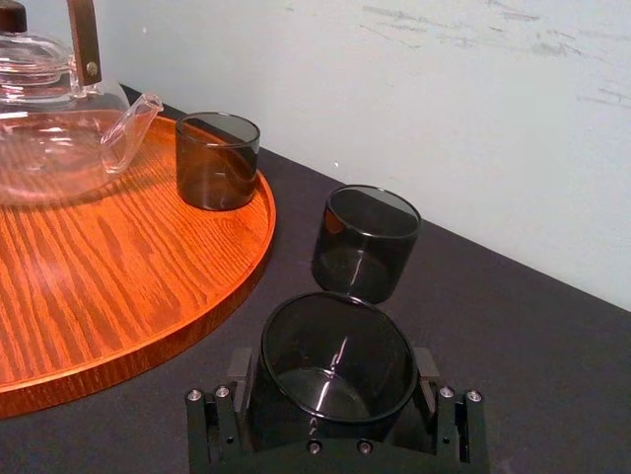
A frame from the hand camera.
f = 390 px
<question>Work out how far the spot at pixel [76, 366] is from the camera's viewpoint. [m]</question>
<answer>0.174 m</answer>
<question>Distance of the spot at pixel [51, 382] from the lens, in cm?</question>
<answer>16.8 cm</answer>
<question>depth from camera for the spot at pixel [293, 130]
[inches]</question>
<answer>17.3 in</answer>
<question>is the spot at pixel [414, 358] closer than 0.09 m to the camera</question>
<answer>no</answer>
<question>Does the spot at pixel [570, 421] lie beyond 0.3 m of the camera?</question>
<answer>no</answer>
